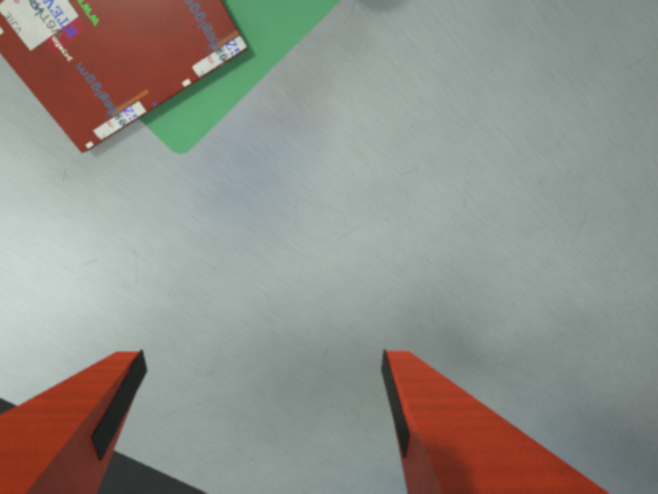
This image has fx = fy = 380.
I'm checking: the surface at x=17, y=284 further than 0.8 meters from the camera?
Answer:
No.
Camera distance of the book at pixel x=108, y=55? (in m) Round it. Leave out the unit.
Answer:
0.36
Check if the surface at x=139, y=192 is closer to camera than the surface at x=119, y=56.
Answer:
No.
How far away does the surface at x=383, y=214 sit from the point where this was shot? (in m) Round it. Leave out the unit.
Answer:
0.47
